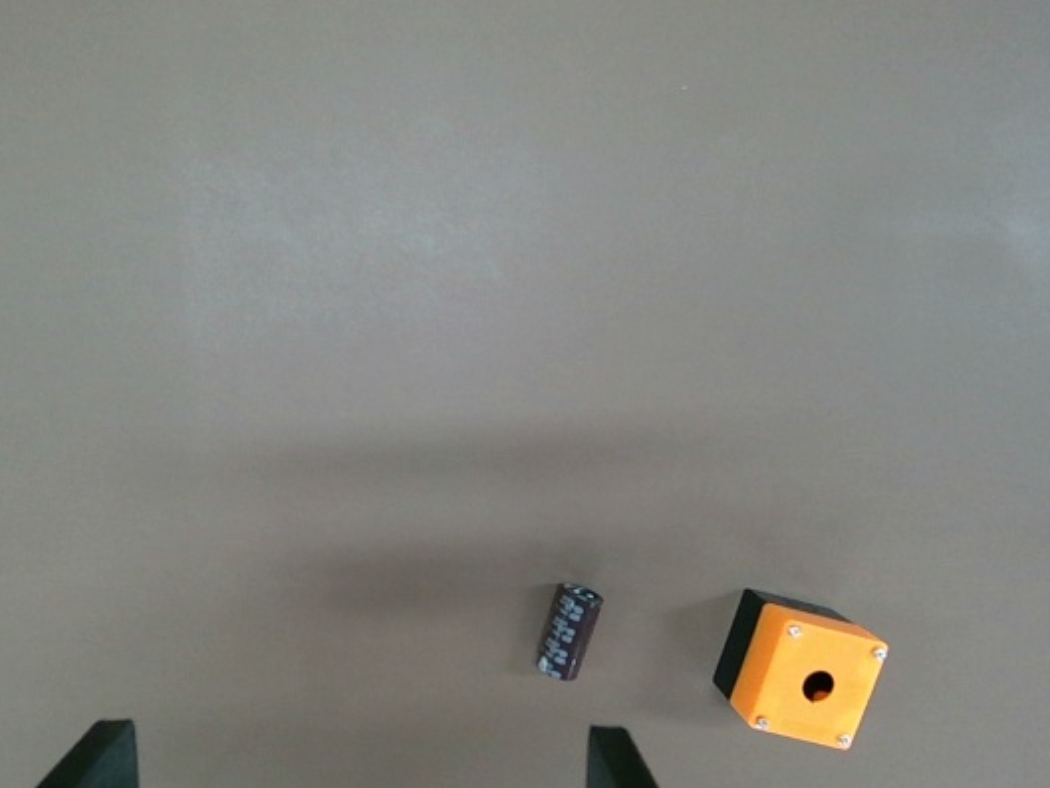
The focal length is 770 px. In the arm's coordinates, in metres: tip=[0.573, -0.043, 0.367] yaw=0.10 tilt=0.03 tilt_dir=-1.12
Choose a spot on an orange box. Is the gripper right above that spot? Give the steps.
Orange box: pixel (800, 669)
Spot straight below the gripper: (392, 474)
Error right in the picture ~ 0.264 m
Error up in the picture ~ -0.124 m
Picture right, in the arm's axes = (cos(yaw), sin(yaw)) = (cos(0.10), sin(0.10)) = (0.995, 0.100)
Picture up, in the arm's axes = (-sin(yaw), cos(yaw)) = (-0.100, 0.995)
Move = error right * picture right + error up * picture up = 0.264 * (0.995, 0.100) + (-0.124) * (-0.100, 0.995) = (0.275, -0.097) m
Target = tip + move = (0.573, -0.043) + (0.275, -0.097) = (0.848, -0.140) m
Distance to move = sqrt(0.275**2 + (-0.097)**2) = 0.292 m
Lined up (within 0.02 m)? 0.292 >= 0.02, so no
